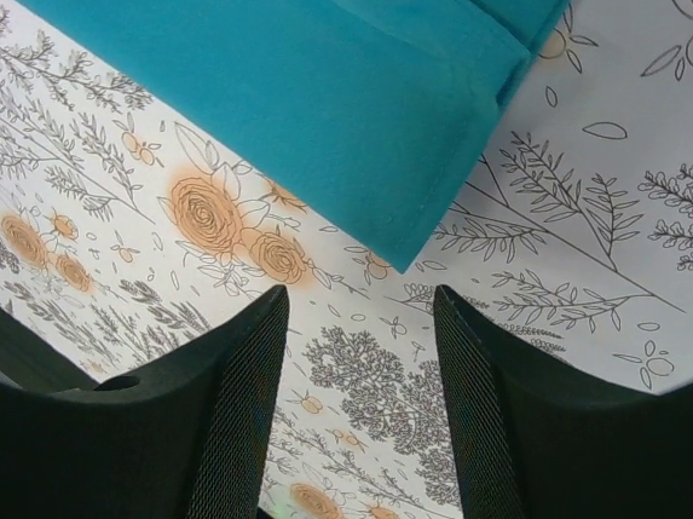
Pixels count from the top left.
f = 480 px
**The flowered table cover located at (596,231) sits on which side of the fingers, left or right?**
right

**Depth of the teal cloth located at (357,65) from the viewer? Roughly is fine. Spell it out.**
one hundred fifty-two millimetres

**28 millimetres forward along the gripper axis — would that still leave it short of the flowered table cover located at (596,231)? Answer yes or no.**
no

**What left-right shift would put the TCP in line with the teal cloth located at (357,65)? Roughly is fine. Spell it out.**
left one millimetre

